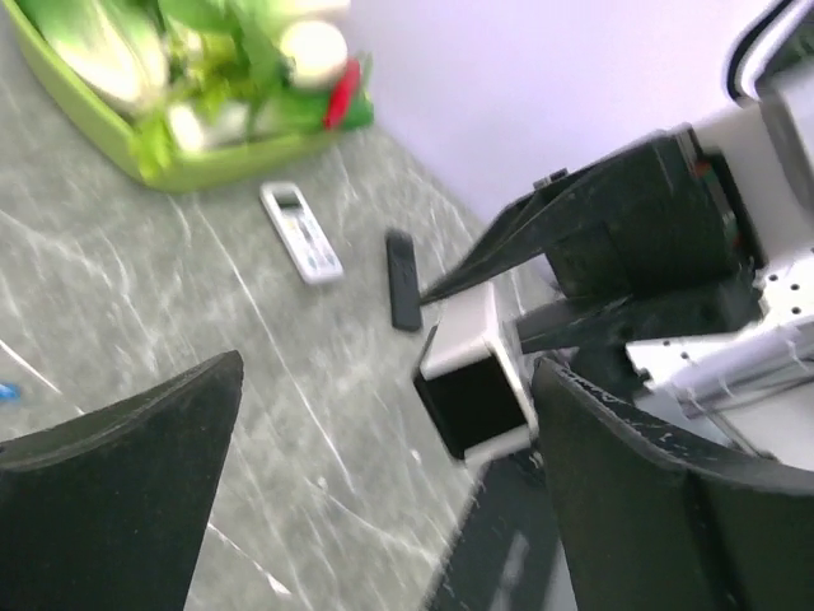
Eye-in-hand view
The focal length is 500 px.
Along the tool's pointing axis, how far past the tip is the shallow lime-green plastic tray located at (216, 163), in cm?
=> Approximately 32.7 centimeters
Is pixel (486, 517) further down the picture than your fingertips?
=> Yes
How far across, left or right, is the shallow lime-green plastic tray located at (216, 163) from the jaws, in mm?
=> Left by 180 millimeters
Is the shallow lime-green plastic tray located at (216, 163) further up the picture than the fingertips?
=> Yes
